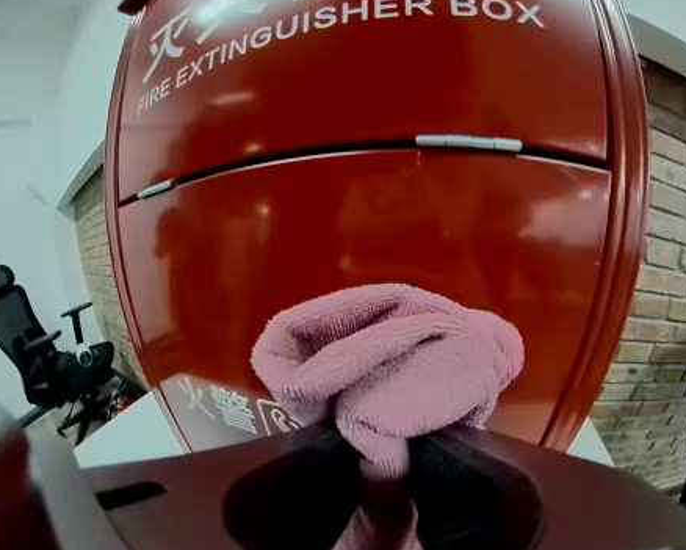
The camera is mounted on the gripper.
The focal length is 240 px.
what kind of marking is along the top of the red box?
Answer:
white lettering, Chinese and English
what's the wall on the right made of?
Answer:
brick
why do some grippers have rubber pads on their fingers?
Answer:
The rubber adds friction so objects are less likely to slip.
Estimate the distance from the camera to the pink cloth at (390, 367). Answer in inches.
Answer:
3.0
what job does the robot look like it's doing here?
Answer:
wiping down a red box
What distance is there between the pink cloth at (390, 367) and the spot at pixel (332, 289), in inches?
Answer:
1.6
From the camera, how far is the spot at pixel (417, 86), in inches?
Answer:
2.8
